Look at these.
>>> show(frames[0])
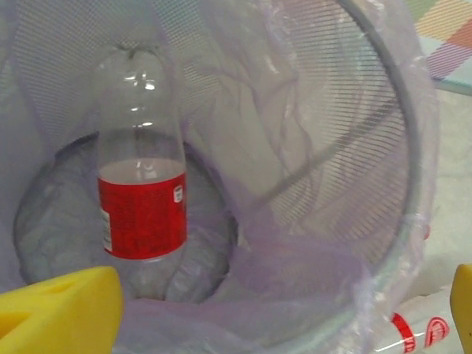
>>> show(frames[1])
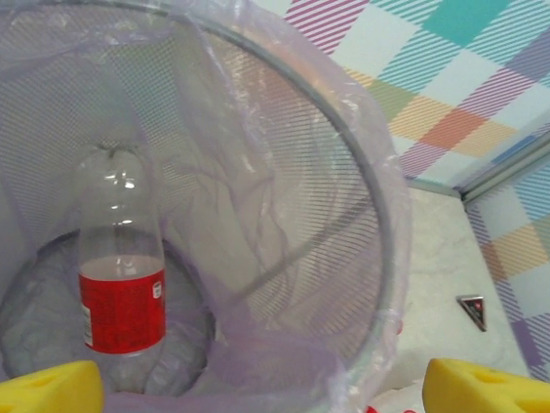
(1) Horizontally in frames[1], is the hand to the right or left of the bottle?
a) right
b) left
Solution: a
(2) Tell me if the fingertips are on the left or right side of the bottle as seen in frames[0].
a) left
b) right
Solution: b
